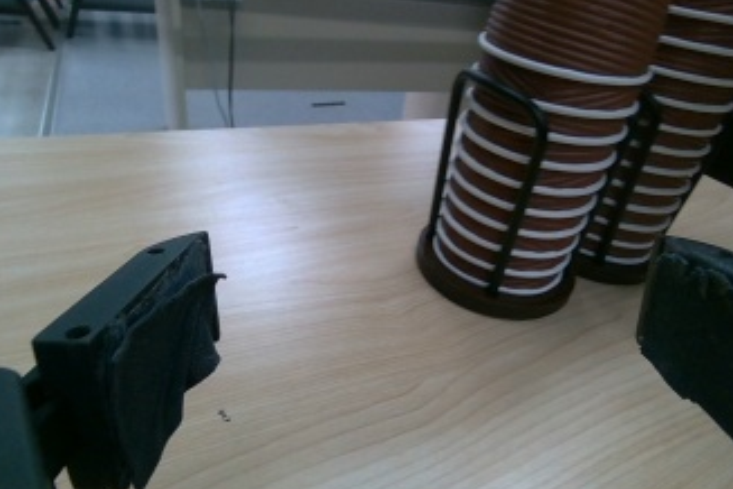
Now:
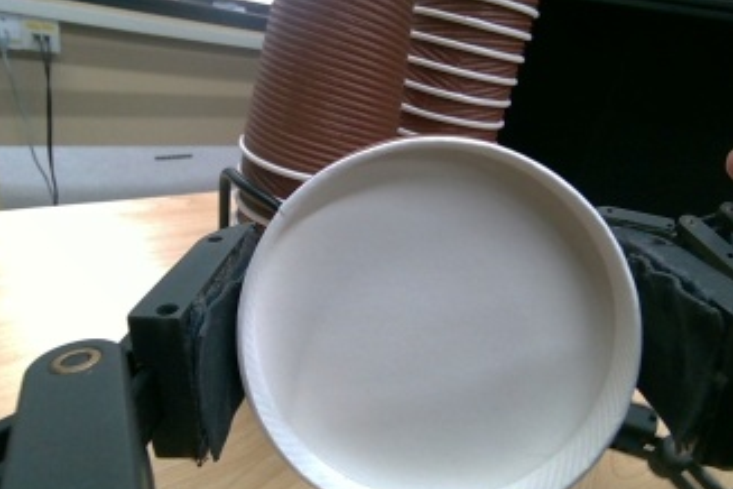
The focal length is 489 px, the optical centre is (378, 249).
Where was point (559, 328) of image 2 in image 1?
out of view
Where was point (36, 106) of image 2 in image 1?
[221, 52]
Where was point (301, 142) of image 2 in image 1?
[562, 33]
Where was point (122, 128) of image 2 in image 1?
[289, 73]
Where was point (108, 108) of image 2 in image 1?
[279, 54]
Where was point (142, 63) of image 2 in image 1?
[310, 9]
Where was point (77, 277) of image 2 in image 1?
[292, 186]
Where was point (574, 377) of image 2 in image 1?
out of view
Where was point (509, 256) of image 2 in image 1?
out of view
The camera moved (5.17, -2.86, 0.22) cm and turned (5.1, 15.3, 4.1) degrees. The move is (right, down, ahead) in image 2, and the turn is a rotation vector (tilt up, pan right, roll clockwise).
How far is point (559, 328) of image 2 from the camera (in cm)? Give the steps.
Same point in image 1: out of view, so can't triangulate
Estimated depth ≈ 8.7 cm
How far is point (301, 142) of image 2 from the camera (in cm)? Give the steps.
Same point in image 1: (562, 33)
Lens distortion: small
Without the rotation = (562, 33) rotated by (-5.1, -15.3, -4.1) degrees = (407, 87)
Parallax in x = 407 - 301 = 106 px
Pixels from centre = 407 - 378 = 29 px
Depth = (focal length · move right - pixels from centre · move ahead) / parallax = (489 · 5.17 - 29 · 0.22) / 106 = (2528.13 - 6.38) / 106 = 2521.75 / 106 = 23.8 cm
